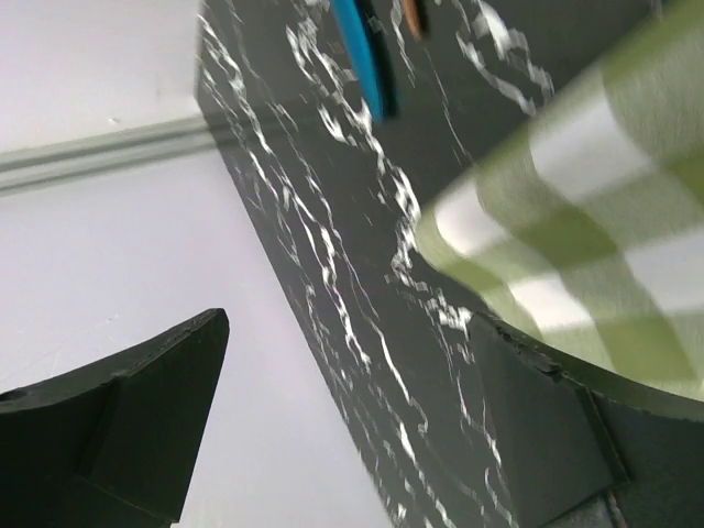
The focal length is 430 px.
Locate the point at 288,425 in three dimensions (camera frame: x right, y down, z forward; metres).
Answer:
(-0.070, 0.169, 0.460)

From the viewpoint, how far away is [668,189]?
0.113 m

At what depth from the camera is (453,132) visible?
185mm

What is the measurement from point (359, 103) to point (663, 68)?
0.510ft

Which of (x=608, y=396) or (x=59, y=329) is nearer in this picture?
(x=608, y=396)

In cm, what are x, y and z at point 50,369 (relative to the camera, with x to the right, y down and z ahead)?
(-28.7, 9.5, 40.0)

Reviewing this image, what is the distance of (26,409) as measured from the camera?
0.201ft

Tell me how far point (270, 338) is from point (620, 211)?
1.337 ft

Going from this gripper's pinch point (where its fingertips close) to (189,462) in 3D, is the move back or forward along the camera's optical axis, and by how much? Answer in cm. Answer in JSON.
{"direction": "back", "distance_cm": 3.2}

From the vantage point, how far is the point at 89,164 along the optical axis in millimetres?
456

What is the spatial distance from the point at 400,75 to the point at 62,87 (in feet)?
1.141

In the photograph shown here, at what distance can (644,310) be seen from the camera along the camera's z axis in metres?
0.135

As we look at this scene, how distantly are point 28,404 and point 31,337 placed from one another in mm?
425

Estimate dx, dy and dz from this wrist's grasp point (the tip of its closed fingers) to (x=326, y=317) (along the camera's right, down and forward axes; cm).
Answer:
(-2.2, 2.3, 22.4)

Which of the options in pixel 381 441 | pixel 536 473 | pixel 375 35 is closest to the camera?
pixel 536 473

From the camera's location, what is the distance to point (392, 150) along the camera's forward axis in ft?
0.731

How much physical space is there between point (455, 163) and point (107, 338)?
394mm

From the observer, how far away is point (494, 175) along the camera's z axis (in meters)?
0.152

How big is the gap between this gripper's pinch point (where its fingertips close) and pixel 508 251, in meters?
0.066

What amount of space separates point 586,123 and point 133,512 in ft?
0.483

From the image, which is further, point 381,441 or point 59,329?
point 59,329

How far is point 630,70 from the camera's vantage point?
10.8 cm

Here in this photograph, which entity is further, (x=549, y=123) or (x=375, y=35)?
(x=375, y=35)

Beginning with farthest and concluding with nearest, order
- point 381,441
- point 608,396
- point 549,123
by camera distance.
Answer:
point 381,441 → point 549,123 → point 608,396

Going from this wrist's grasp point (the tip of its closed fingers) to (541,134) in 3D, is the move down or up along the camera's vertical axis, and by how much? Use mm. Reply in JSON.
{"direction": "up", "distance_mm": 61}

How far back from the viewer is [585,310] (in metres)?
0.152

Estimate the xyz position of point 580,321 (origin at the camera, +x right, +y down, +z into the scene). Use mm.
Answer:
(83, 20, 156)
